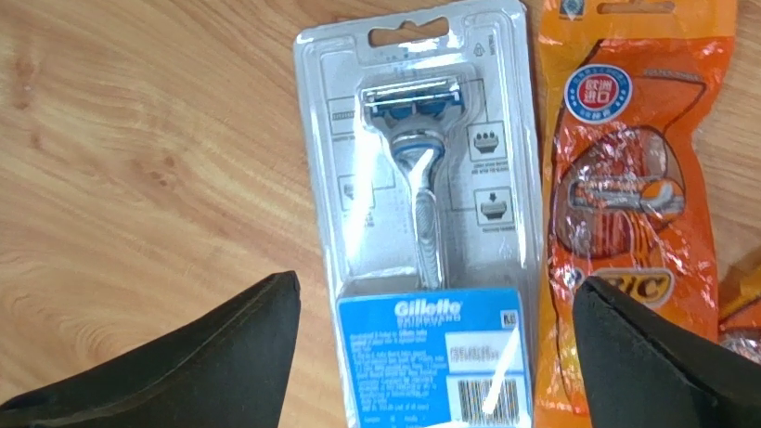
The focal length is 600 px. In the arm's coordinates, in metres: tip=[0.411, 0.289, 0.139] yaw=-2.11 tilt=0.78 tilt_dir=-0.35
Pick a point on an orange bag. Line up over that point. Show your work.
Orange bag: at (622, 191)
Spot straight below the gripper: (486, 225)
Error right in the picture ≈ 0.055 m
Error up in the picture ≈ 0.017 m
Picture right, in the arm's axes = (cos(yaw), sin(yaw)) = (cos(-2.11), sin(-2.11)) = (-0.513, -0.858)
Picture up, in the arm's axes = (-sin(yaw), cos(yaw)) = (0.858, -0.513)
Move = error right * picture right + error up * picture up = 0.055 * (-0.513, -0.858) + 0.017 * (0.858, -0.513) = (-0.014, -0.056) m
Target = tip + move = (0.411, 0.289) + (-0.014, -0.056) = (0.397, 0.233) m
Length of the move = sqrt((-0.014)^2 + (-0.056)^2) = 0.058 m
Lined up before the move (within 0.02 m)? 0.058 >= 0.02, so no
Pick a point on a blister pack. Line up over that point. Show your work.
Blister pack: at (427, 233)
Spot straight below the gripper: (486, 225)
Error right in the picture ≈ -0.026 m
Error up in the picture ≈ -0.003 m
Picture right, in the arm's axes = (cos(yaw), sin(yaw)) = (cos(-2.11), sin(-2.11)) = (-0.513, -0.858)
Picture up, in the arm's axes = (-sin(yaw), cos(yaw)) = (0.858, -0.513)
Move = error right * picture right + error up * picture up = -0.026 * (-0.513, -0.858) + (-0.003) * (0.858, -0.513) = (0.011, 0.024) m
Target = tip + move = (0.411, 0.289) + (0.011, 0.024) = (0.422, 0.313) m
Length of the move = sqrt(0.011^2 + 0.024^2) = 0.026 m
Lined up before the move (within 0.02 m)? 0.026 >= 0.02, so no
